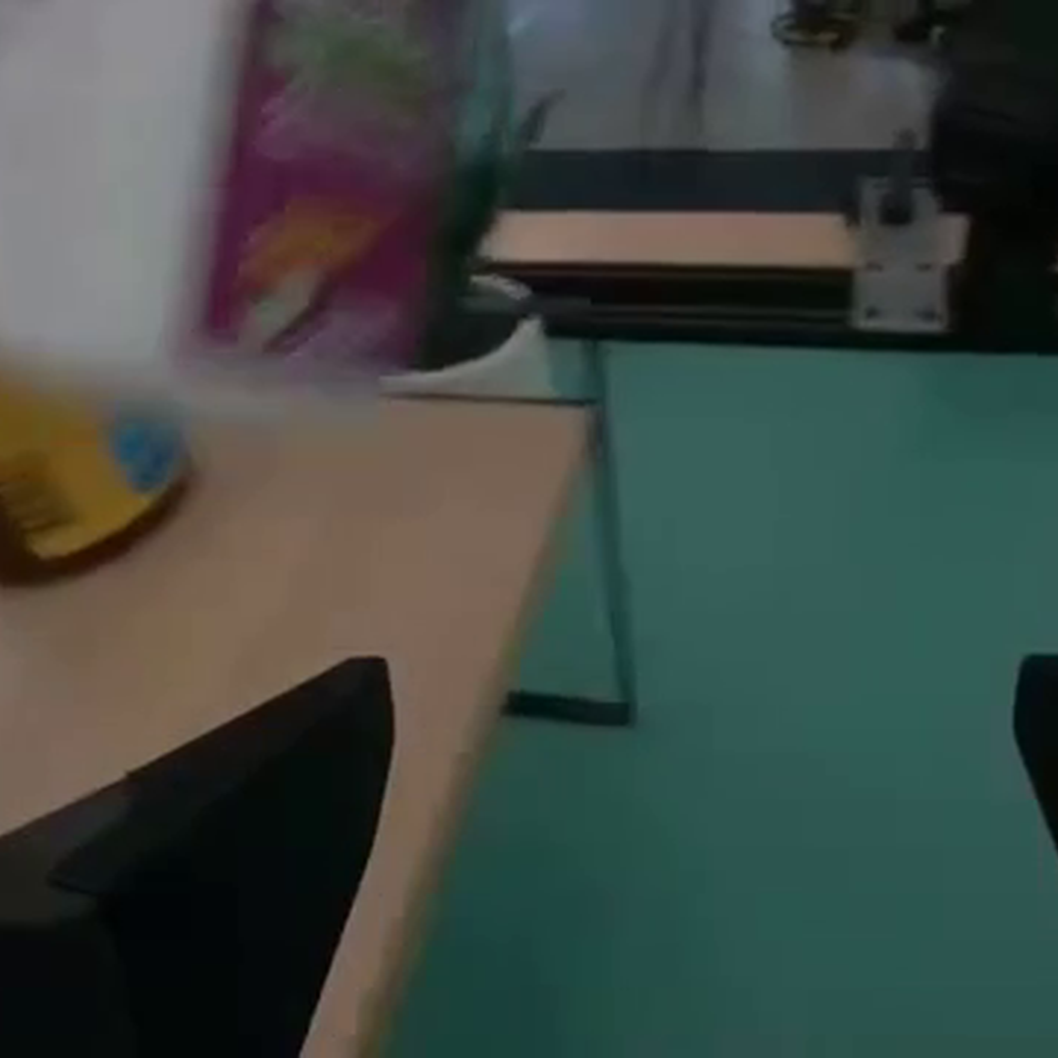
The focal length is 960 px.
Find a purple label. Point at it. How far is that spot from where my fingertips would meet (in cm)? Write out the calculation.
Where the fingertips would meet: pixel (711, 704), depth ≈ 11.0 cm
Purple label: pixel (336, 166), depth ≈ 12.5 cm
Forward = object depth − fingertip depth = 12.5 − 11.0 = 1.5 cm
Right of the fingertips ≈ -4.8 cm
Down from the fingertips ≈ -6.8 cm
Total distance = √(forward² + right² + down²) = √(1.5² + (-4.8)² + (-6.8)²) = 8.5 cm
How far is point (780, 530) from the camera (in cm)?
44.3
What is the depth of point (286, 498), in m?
0.270
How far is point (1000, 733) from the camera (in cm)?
35.6
